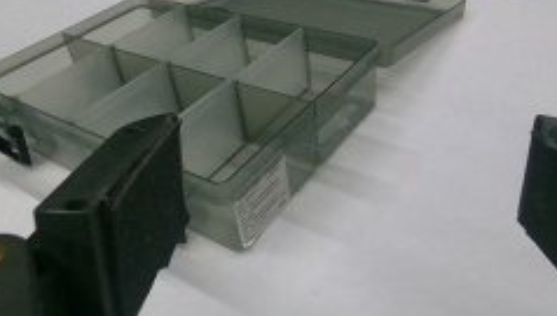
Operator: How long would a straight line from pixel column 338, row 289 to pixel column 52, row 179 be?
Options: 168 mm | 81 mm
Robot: 168 mm
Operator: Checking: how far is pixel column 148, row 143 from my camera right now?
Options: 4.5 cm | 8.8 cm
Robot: 8.8 cm
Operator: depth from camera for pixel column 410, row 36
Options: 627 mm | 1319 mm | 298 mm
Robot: 298 mm
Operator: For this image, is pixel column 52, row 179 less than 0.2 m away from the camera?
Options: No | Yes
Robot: No
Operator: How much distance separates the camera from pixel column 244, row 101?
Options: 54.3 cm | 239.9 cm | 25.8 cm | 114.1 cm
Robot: 25.8 cm
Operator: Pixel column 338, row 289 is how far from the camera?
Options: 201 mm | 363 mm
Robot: 201 mm
